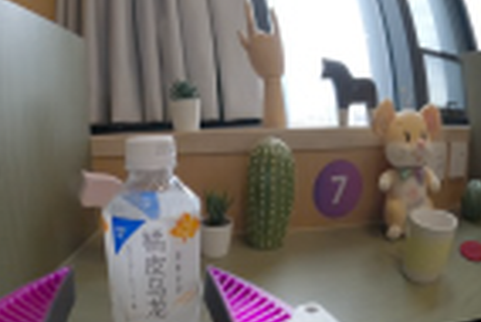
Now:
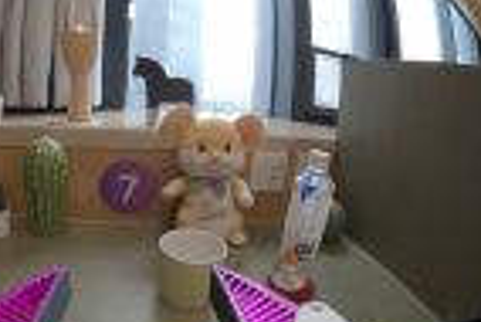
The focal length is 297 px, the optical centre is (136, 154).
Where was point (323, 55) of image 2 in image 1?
[427, 55]
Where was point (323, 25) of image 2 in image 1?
[422, 25]
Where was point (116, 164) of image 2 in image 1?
[330, 164]
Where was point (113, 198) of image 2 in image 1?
[324, 201]
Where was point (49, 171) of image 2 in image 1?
[277, 173]
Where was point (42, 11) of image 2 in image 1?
[199, 20]
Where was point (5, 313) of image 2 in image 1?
on the gripper
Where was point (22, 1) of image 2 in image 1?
[175, 10]
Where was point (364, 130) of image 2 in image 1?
out of view
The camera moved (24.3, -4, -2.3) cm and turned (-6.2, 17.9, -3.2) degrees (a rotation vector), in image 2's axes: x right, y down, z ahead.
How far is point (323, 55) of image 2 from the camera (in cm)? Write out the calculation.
In image 1: (427, 55)
Lens distortion: too large to triangulate
Depth ≈ 108.3 cm
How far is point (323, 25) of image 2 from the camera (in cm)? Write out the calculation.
In image 1: (422, 25)
Lens distortion: too large to triangulate
Depth ≈ 109.8 cm
